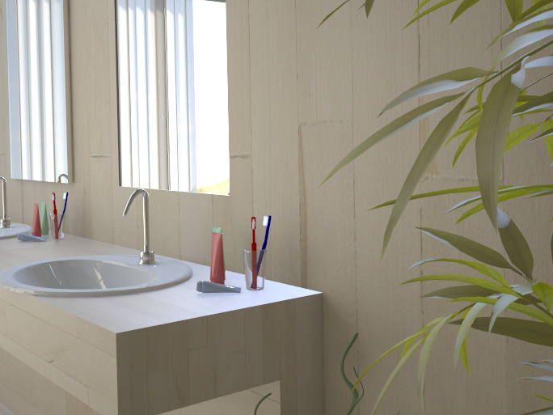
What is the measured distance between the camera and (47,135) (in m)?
2.86

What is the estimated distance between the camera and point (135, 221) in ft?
7.79

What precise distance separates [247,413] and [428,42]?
95cm

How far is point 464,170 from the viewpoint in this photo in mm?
1360

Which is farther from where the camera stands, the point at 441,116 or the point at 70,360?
the point at 70,360

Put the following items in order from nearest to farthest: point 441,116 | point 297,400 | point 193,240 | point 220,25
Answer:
point 441,116 < point 297,400 < point 220,25 < point 193,240

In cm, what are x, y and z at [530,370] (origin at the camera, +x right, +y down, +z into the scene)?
(44, 28, 129)

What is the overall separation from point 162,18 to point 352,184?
94 cm

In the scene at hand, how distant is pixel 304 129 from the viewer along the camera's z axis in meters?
1.69

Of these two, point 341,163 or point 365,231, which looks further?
point 365,231

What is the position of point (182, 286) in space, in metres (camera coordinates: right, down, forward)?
(-0.23, 0.19, 1.77)

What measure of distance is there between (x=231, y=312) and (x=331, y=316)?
10.5 inches

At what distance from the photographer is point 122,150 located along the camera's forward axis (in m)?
2.42

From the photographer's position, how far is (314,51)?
5.40ft

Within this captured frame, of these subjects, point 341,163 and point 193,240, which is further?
point 193,240

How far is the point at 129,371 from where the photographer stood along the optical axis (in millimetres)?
1376

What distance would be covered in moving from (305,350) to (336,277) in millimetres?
184

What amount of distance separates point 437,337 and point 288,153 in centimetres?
57

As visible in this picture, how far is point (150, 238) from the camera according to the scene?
7.55 feet

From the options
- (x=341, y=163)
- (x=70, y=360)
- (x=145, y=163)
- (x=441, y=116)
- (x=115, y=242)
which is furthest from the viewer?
(x=115, y=242)

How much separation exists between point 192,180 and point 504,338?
1.05 metres

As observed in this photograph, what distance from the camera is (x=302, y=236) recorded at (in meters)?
1.73

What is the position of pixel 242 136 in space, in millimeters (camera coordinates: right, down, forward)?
(-89, -188, 1882)
